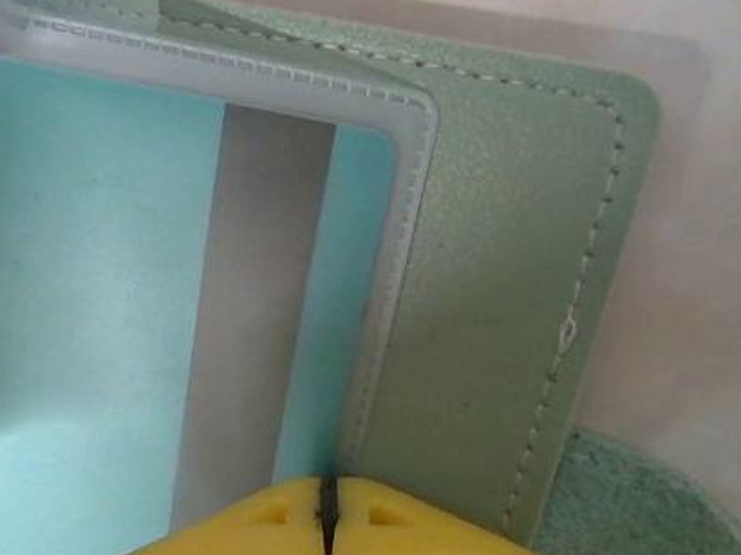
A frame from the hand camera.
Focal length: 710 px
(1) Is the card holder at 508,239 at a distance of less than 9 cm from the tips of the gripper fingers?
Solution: Yes.
